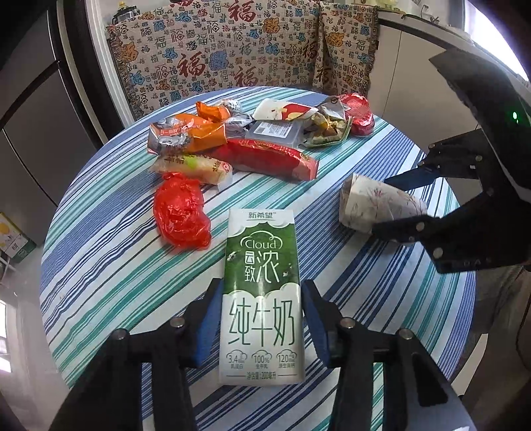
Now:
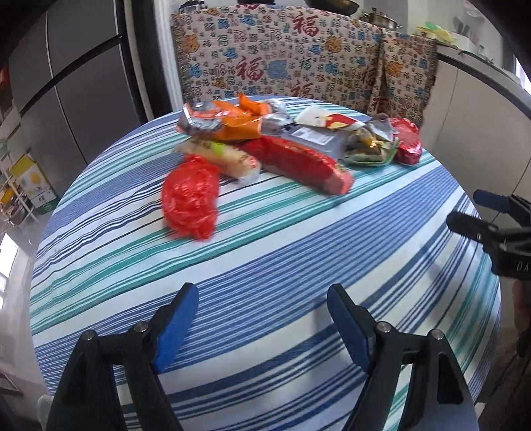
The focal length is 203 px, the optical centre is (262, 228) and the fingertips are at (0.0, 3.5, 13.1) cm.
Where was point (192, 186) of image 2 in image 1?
[183, 204]
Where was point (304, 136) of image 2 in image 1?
[266, 132]
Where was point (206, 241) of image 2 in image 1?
[205, 248]
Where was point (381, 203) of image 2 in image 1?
[345, 178]
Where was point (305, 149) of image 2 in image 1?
[270, 145]
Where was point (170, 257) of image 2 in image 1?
[179, 271]
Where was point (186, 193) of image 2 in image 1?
[180, 211]
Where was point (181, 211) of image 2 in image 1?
[181, 229]
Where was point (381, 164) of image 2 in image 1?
[339, 143]
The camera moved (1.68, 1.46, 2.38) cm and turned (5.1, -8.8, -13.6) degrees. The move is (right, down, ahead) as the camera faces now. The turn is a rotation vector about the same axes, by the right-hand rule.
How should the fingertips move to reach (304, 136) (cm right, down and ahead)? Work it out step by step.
Match in image 1: (266, 132)
Lens distortion: small
Corrected for the turn = (266, 132) rotated by (-5.1, 8.8, 13.6) degrees = (317, 158)
Disparity in y = 158 − 136 = 22 px
Pixels from centre = 158 − 228 = -70 px
Depth = (focal length × move down − pixels from centre × move ahead) / disparity = (203 × 1.46 − (-70) × 2.38) / 22 = (296.38 − (-166.6)) / 22 = 462.98 / 22 = 21.0 cm
Right of the camera ≈ 4.8 cm
Down from the camera ≈ -10.5 cm
From the fingertips = (right, down, depth) − fingertips = (4.8, -10.5, 21.0) − (0.0, 3.5, 13.1) = (4.8, -14.0, 7.9) cm
Would the fingertips close on that exact spot? no
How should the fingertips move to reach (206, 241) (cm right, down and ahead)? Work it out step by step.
Match in image 1: (205, 248)
Lens distortion: small
Corrected for the turn = (205, 248) rotated by (-5.1, 8.8, 13.6) degrees = (232, 255)
Disparity in x = 232 − 206 = 26 px
Pixels from centre = 232 − 262 = -30 px
Depth = (focal length × move right − pixels from centre × move ahead) / disparity = (203 × 1.68 − (-30) × 2.38) / 26 = (341.04 − (-71.4)) / 26 = 412.44 / 26 = 15.9 cm
Right of the camera = (x − centre x) × depth / focal length = (206 − 262) × 15.9 / 203 = -4.4 cm
Down from the camera = (y − centre y) × depth / focal length = (241 − 228) × 15.9 / 203 = 1.0 cm
From the fingertips = (right, down, depth) − fingertips = (-4.4, 1.0, 15.9) − (0.0, 3.5, 13.1) = (-4.4, -2.5, 2.8) cm
Would the fingertips close on that exact spot? no
